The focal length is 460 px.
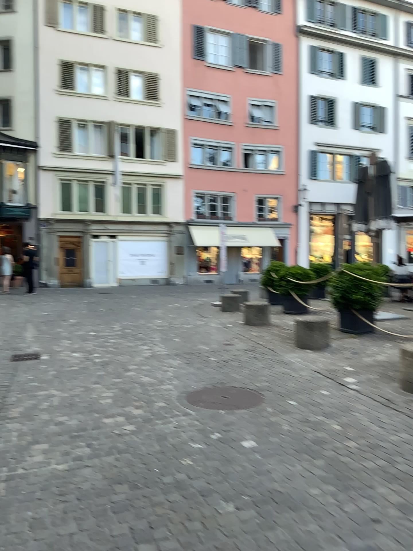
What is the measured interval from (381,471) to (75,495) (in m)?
1.82

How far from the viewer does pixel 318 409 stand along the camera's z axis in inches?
160

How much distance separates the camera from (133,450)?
3.19 meters

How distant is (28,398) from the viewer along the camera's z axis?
4527 mm

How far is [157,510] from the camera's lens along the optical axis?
243 centimetres

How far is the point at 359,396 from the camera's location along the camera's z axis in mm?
4473

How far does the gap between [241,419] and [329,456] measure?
2.95 feet

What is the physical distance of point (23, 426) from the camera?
3.80 metres

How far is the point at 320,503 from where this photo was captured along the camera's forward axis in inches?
96.2

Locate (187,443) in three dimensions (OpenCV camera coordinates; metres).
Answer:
(-0.13, 1.23, 3.26)

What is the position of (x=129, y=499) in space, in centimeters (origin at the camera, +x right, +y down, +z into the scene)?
(-42, 127, 255)

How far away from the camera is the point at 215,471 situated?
2824mm

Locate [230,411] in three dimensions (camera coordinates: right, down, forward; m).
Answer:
(0.21, 1.20, 3.91)

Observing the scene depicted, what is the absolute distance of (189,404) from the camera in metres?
4.09
